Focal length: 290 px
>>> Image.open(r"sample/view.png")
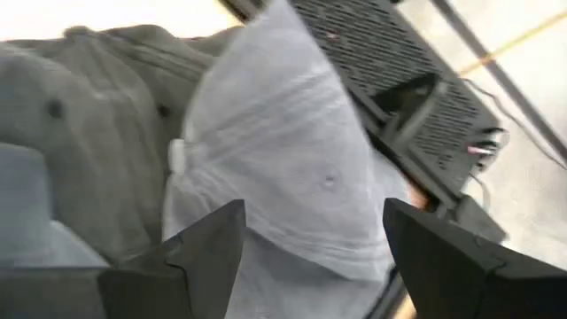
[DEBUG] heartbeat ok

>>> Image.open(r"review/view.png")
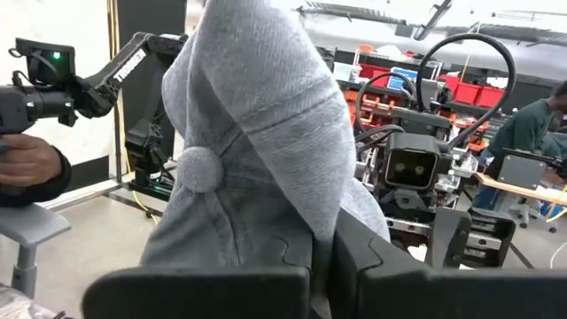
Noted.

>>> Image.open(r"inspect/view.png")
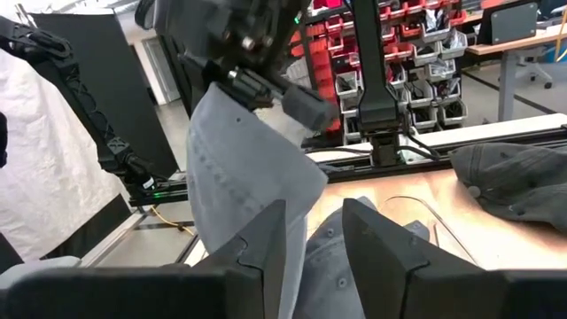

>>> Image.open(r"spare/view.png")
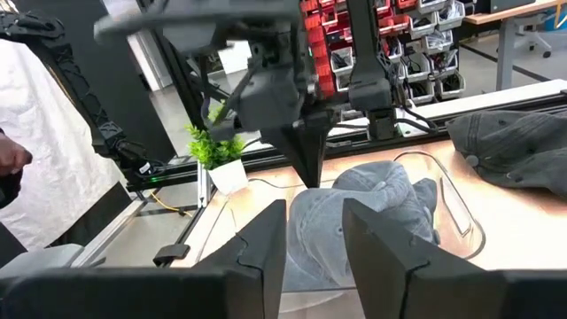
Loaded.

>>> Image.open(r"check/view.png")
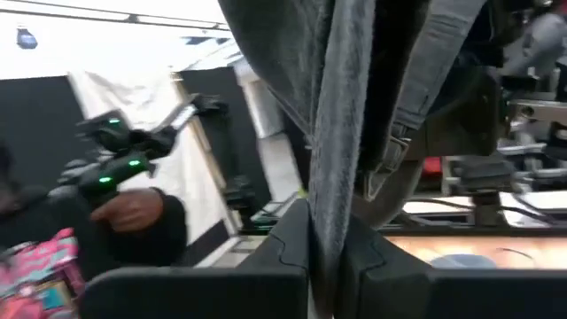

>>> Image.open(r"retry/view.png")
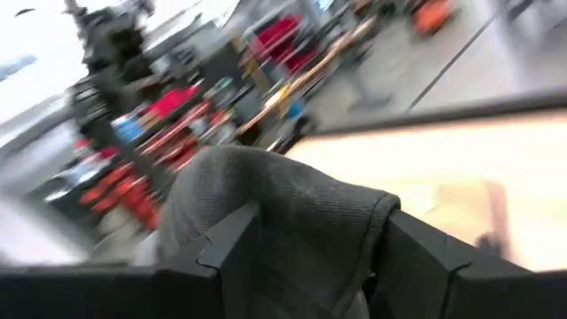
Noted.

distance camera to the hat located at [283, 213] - 9.8 centimetres
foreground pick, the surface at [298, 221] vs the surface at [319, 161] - The surface at [298, 221]
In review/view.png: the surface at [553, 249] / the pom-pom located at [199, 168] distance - 356.7 centimetres
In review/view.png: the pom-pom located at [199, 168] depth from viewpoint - 9.5 centimetres
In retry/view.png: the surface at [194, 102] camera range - 240.1 centimetres
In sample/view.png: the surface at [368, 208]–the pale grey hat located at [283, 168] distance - 4.8 centimetres
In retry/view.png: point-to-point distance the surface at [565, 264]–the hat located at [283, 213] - 23.6 centimetres
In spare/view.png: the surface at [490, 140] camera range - 39.9 centimetres
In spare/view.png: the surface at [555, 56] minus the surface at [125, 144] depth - 184.6 centimetres
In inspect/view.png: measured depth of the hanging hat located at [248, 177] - 19.4 centimetres
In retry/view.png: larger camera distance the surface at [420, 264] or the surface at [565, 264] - The surface at [565, 264]
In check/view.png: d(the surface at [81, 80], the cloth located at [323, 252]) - 234.4 centimetres
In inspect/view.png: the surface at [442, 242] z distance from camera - 38.2 centimetres
